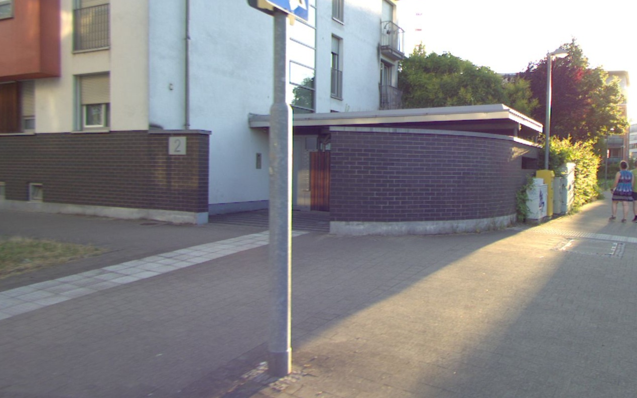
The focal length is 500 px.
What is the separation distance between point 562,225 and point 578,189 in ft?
20.3

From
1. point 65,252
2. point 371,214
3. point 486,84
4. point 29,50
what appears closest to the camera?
point 65,252

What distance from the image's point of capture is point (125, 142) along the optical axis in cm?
1200

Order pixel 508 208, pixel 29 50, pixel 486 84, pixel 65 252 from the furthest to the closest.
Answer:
pixel 486 84 → pixel 29 50 → pixel 508 208 → pixel 65 252

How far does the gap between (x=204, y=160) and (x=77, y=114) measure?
3.21m

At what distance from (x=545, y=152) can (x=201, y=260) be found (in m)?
10.6

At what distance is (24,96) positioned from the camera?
47.0 feet

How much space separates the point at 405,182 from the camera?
9.37 metres

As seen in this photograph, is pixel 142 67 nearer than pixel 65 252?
No

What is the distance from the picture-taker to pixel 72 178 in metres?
13.0

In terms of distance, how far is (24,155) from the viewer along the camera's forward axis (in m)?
14.1

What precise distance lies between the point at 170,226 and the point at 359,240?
4.23 meters

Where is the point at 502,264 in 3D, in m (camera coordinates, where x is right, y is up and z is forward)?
(2.62, -0.90, 6.89)

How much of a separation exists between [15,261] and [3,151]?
9005 millimetres

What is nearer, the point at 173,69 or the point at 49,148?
the point at 173,69

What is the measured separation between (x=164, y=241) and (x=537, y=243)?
21.2ft

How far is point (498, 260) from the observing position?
706 centimetres

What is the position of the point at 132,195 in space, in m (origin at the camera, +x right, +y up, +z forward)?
(-4.23, 0.08, 12.02)

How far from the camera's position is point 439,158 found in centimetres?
950

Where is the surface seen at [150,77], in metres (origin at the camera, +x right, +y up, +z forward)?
(-3.72, 2.65, 11.60)

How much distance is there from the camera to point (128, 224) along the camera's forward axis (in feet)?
36.1

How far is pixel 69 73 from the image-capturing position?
1297cm

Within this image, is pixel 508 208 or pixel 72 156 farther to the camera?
pixel 72 156
